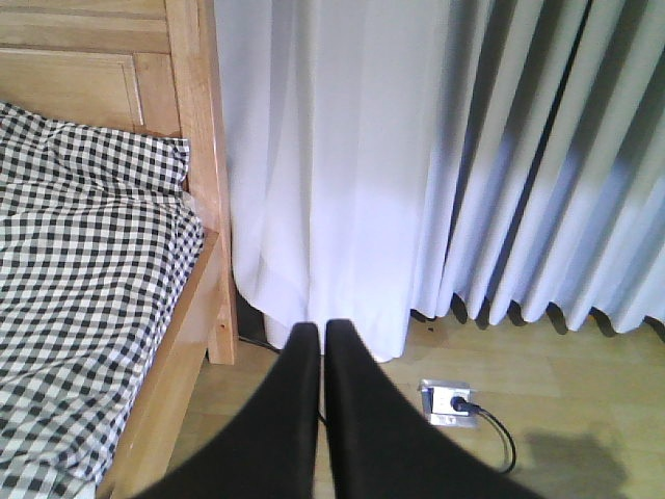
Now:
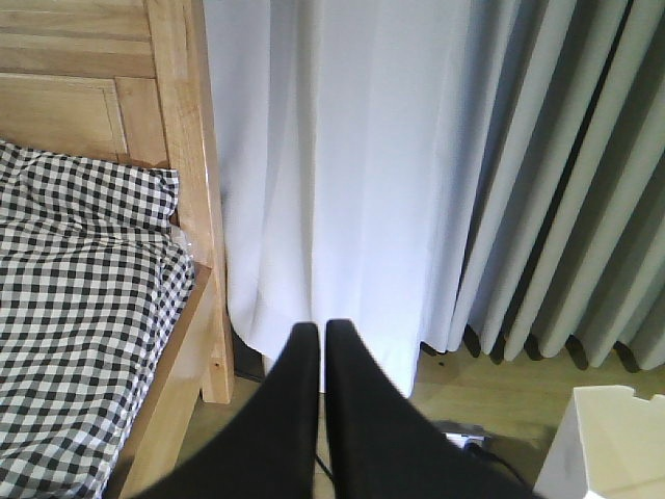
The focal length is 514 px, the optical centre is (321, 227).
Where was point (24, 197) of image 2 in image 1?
[51, 161]
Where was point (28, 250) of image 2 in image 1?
[58, 205]
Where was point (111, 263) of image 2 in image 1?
[133, 217]
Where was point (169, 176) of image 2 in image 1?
[181, 144]
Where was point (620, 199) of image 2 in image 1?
[592, 170]
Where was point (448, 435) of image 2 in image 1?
[436, 389]
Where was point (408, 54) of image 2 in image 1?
[397, 33]
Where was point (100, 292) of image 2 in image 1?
[123, 241]
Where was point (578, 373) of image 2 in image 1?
[558, 337]
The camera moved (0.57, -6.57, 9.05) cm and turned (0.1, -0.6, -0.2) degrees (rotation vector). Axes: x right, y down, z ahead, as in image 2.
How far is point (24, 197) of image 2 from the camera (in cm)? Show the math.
Match in image 1: (51, 161)
Lens distortion: small
With the camera's turn undone = (51, 161) rotated by (-0.1, 0.6, 0.2) degrees = (58, 161)
Shift in y = 161 − 197 = -36 px
Pixels from centre = 161 − 227 = -66 px
Depth = (focal length × move down − pixels from centre × move ahead) ÷ shift = (514 × (-6.57) − (-66) × 9.05) ÷ (-36) = (-3376.98 − (-597.3)) ÷ (-36) = -2779.68 ÷ (-36) = 77.2 cm
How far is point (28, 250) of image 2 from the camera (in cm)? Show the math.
Match in image 1: (58, 205)
Lens distortion: small
With the camera's turn undone = (58, 205) rotated by (-0.1, 0.6, 0.2) degrees = (65, 205)
Shift in y = 205 − 250 = -45 px
Pixels from centre = 205 − 227 = -22 px
Depth = (focal length × move down − pixels from centre × move ahead) ÷ shift = (514 × (-6.57) − (-22) × 9.05) ÷ (-45) = (-3376.98 − (-199.1)) ÷ (-45) = -3177.88 ÷ (-45) = 70.6 cm
